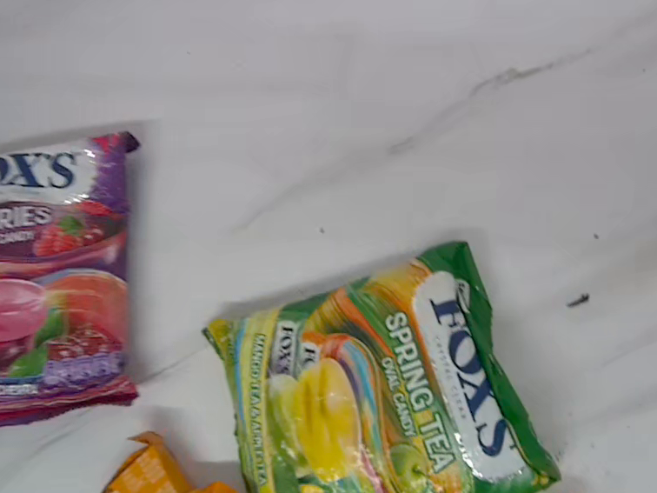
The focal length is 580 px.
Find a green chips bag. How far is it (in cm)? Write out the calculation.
Position in the image: (381, 424)
Edges: (242, 463), (496, 362)
Span in pixels = sqrt((496 - 242)**2 + (463 - 362)**2) = 273 px
Physical span ~ 13.6 cm
Distance from the camera = focal length * physical span / span in pixels = 580 * 13.6 / 273 = 28.9 cm
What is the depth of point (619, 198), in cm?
33.5
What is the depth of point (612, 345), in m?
0.313
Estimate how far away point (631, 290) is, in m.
0.320
